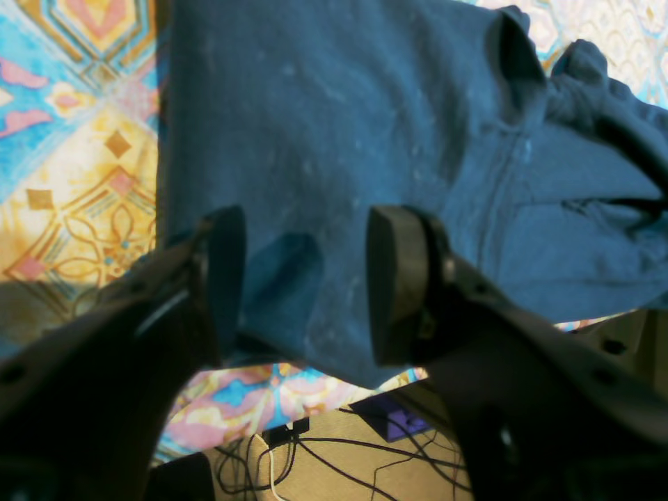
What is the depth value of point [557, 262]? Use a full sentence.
Point [557, 262] lies at roughly 24.4 centimetres from the camera.

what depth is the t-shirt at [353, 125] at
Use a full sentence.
The t-shirt at [353, 125] sits 16.7 centimetres from the camera.

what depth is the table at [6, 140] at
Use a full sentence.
The z-distance from the camera to the table at [6, 140] is 13.0 centimetres.

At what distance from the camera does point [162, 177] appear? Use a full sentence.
Point [162, 177] has a depth from the camera of 14.8 centimetres.

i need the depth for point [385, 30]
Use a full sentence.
Point [385, 30] has a depth from the camera of 17.7 centimetres.

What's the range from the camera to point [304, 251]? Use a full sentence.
Point [304, 251] appears at a camera distance of 16.2 centimetres.

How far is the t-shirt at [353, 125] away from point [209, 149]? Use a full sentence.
The distance of the t-shirt at [353, 125] from point [209, 149] is about 6.4 centimetres.

